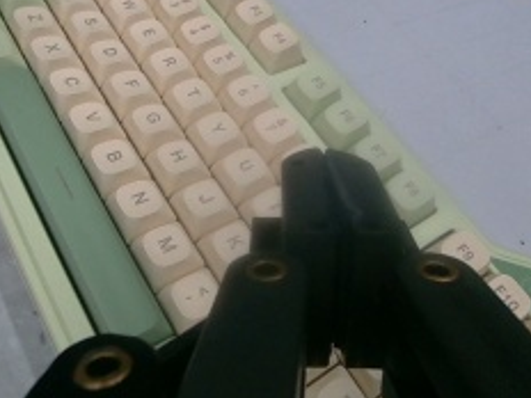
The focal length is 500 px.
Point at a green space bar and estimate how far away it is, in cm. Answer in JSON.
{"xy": [106, 275], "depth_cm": 14.6}
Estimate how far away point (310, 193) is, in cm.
9.5
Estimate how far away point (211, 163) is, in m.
0.180
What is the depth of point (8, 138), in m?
0.171
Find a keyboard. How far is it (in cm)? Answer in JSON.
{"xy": [140, 85], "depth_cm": 18.8}
